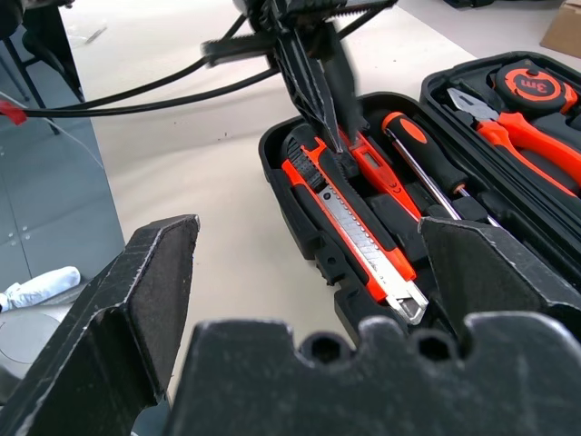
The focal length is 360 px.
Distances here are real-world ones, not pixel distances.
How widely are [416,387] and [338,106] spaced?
0.586 ft

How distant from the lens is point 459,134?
269 mm

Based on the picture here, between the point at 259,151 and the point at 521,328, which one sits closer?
the point at 521,328

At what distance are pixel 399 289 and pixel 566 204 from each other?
127 mm

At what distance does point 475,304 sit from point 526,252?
0.052 ft

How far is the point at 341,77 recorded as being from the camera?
0.197 meters

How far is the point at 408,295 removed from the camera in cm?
20.1

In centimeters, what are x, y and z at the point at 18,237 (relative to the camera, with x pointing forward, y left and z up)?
(117.0, 88.1, -7.1)

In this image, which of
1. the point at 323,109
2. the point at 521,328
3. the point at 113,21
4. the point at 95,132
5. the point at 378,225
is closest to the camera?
the point at 521,328

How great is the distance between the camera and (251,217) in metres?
0.263

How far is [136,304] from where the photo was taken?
0.197ft

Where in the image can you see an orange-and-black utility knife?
(353, 218)

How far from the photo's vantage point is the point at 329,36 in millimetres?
195

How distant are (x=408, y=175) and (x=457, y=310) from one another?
0.191m

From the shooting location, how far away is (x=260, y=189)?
27.9cm

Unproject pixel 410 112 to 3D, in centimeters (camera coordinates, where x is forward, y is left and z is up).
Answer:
(29.2, -10.0, 8.4)

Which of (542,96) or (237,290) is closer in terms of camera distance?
(237,290)

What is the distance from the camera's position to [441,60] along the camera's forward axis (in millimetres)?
382
